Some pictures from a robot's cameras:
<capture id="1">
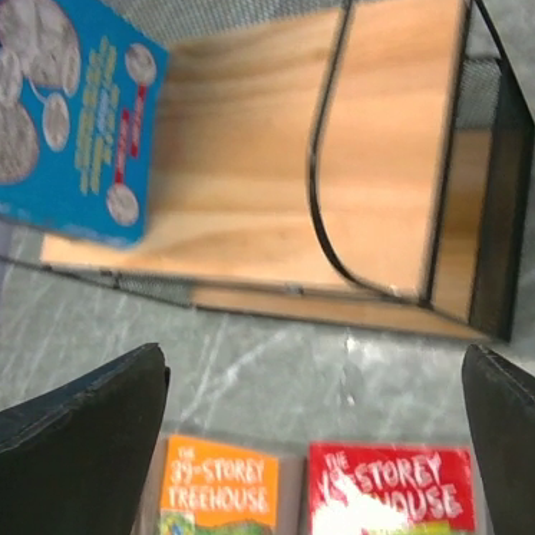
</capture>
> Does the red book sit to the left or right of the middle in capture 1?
Right.
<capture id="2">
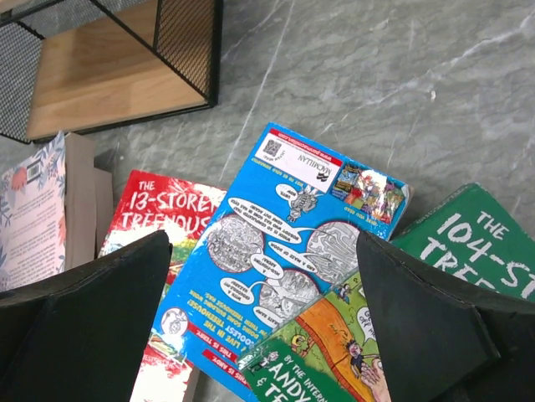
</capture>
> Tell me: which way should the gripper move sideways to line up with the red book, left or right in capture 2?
Left.
